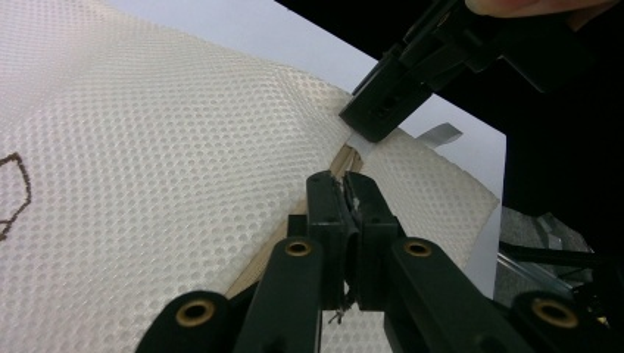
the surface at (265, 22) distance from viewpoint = 28.1 centimeters
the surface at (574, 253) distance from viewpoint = 91.5 centimeters
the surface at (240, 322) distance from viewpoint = 6.3 centimeters
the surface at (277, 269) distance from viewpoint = 6.5 centimeters
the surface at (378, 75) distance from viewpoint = 17.3 centimeters
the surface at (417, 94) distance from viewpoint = 17.1 centimeters
